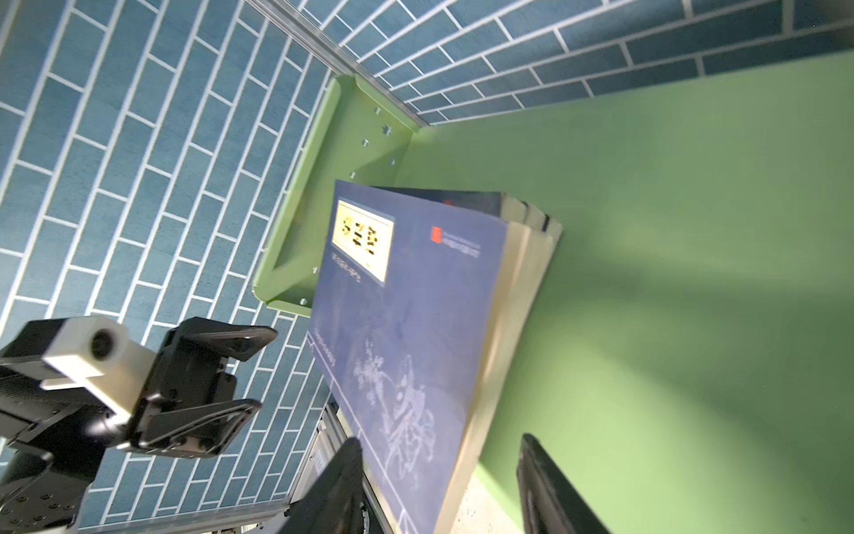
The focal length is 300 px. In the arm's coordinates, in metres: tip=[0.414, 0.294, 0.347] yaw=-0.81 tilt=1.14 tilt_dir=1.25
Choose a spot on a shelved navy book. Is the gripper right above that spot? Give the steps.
Shelved navy book: pixel (434, 265)
Going straight down, the gripper lands at: (535, 447)
Error right in the image ≈ -0.008 m
Error up in the image ≈ 0.070 m
Image right, in the arm's axes = (cos(yaw), sin(yaw)) = (cos(-0.81), sin(-0.81)) = (0.689, -0.724)
Image up, in the arm's axes = (-sin(yaw), cos(yaw)) = (0.724, 0.689)
Move = error right × image right + error up × image up = -0.008 × (0.689, -0.724) + 0.070 × (0.724, 0.689) = (0.045, 0.054) m
Goal = tip + move = (0.414, 0.294) + (0.045, 0.054) = (0.459, 0.348) m
Length of the move = √(0.045² + 0.054²) = 0.070 m
Lined up (within 0.02 m)? 0.070 ≥ 0.02, so no
